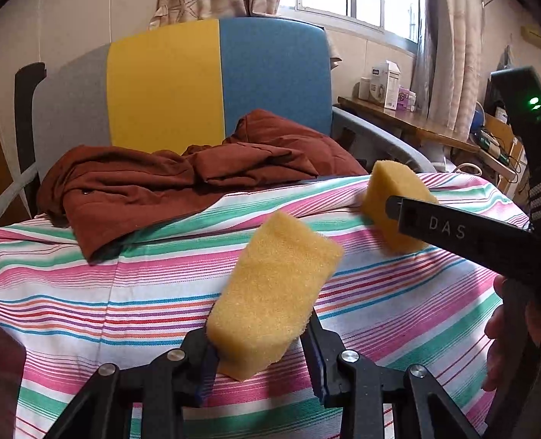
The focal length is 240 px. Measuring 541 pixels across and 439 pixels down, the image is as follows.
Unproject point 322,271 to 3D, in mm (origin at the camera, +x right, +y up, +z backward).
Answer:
(21, -21, -93)

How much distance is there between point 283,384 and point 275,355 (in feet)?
0.134

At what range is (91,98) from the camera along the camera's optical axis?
52.7cm

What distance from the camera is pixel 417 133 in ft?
2.032

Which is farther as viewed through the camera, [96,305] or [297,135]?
[297,135]

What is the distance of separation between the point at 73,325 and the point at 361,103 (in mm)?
1124

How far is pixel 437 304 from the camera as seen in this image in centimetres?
13.9

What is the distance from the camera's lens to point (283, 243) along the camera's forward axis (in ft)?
0.322

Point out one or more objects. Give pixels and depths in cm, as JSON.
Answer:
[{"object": "chair", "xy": [274, 73], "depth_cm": 65.6}, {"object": "rumpled brown garment", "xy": [171, 188], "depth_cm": 21.6}, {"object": "striped cloth", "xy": [71, 287], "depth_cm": 13.0}]

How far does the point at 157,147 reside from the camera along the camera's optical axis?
25.99 inches

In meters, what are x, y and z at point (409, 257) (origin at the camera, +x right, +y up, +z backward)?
(0.122, -0.030, -0.179)

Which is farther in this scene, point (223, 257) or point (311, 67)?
point (311, 67)

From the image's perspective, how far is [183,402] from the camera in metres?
0.056

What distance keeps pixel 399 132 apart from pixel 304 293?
2.712 ft

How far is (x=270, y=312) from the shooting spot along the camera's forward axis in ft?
0.254

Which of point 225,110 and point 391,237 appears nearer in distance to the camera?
point 391,237

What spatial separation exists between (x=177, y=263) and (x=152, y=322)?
0.050 meters

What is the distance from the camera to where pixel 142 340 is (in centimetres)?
10.9
